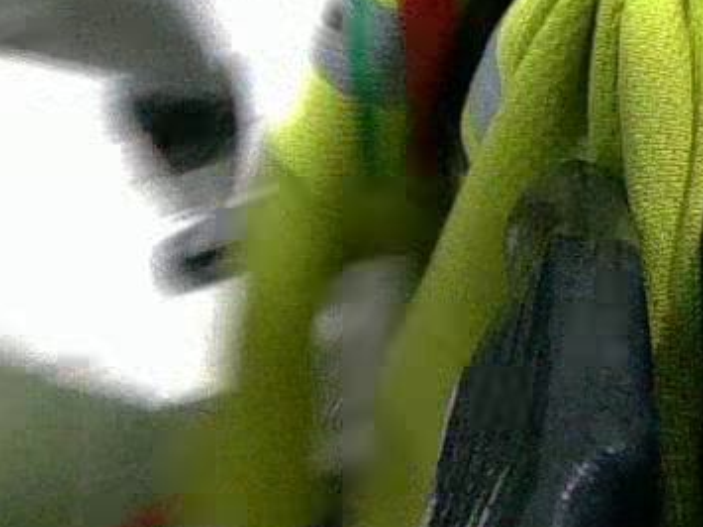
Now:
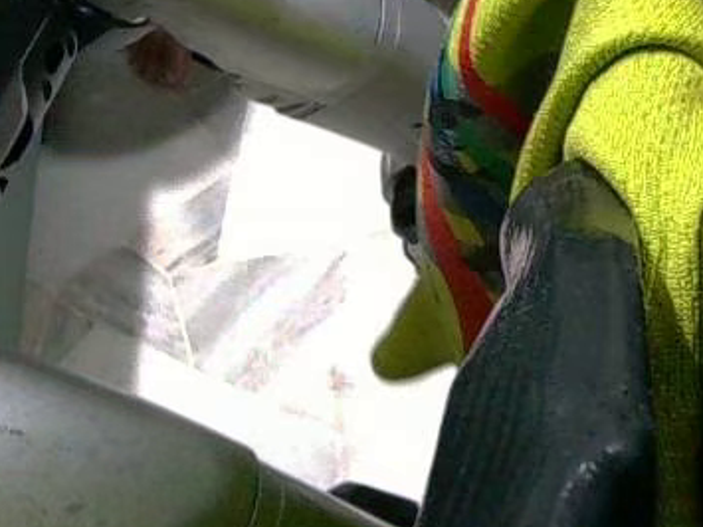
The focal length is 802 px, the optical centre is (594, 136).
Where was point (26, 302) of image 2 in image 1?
out of view
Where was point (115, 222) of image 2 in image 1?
out of view
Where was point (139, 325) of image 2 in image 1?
out of view
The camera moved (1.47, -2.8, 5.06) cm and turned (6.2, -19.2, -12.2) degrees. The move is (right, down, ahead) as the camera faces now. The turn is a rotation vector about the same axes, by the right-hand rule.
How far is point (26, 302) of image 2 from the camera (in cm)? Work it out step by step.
In image 1: out of view, so can't triangulate
Depth ~ 93.1 cm
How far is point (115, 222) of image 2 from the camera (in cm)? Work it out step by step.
In image 1: out of view, so can't triangulate
Depth ~ 98.1 cm
